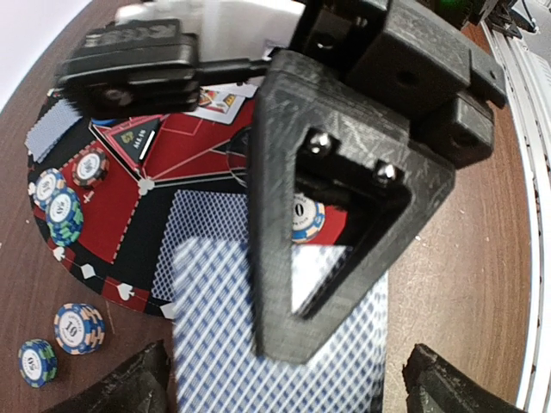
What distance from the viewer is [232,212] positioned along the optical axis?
21.0 centimetres

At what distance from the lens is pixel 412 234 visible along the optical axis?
0.08 meters

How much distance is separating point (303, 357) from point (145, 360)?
0.168 ft

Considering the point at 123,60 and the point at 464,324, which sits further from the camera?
the point at 464,324

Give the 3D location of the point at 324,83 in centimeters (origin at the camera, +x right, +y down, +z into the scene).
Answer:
(1.1, -3.6, 7.2)

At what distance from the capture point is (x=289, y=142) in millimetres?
72

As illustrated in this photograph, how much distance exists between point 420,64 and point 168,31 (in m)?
0.07

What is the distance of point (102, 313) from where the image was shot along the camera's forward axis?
0.19 meters

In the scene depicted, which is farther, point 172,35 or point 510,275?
point 510,275

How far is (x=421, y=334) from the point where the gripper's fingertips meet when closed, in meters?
0.14

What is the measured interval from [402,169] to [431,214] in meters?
0.02

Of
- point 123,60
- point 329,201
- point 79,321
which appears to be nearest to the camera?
point 123,60

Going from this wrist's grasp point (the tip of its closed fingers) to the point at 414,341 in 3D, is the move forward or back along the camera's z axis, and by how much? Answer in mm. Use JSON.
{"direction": "forward", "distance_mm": 87}

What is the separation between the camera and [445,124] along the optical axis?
0.218ft

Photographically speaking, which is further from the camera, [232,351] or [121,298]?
[121,298]

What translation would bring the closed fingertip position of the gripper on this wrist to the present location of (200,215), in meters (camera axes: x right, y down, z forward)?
(-0.064, -0.053, 0.120)

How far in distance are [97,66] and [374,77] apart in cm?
8.3

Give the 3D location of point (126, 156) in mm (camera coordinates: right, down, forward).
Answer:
(-141, -53, 232)

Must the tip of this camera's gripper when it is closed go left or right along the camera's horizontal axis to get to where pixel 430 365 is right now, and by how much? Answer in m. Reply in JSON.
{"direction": "right", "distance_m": 0.045}

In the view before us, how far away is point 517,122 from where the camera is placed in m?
0.25

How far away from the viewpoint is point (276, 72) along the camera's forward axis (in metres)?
0.07

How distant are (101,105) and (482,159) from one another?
5.26 inches

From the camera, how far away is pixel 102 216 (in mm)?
215

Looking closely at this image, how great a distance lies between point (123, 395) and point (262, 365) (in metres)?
0.04

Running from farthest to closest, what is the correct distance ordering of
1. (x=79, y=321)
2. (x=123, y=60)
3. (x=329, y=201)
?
(x=79, y=321), (x=329, y=201), (x=123, y=60)

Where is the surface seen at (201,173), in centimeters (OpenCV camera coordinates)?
(-6.5, -3.4, 22.5)

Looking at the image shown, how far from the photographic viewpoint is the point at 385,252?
0.265ft
